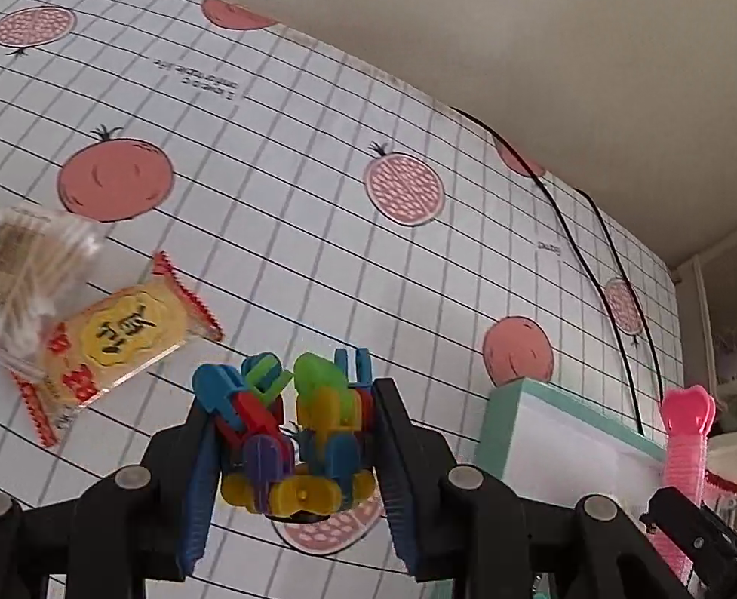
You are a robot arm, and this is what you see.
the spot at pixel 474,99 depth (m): 0.459
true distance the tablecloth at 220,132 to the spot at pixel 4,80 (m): 0.165
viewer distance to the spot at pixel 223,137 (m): 0.277
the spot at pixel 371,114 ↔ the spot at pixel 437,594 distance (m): 0.336
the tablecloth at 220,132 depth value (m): 0.277
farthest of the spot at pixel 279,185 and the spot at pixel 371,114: spot at pixel 371,114
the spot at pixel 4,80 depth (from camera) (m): 0.217
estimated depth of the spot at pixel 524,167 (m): 0.410
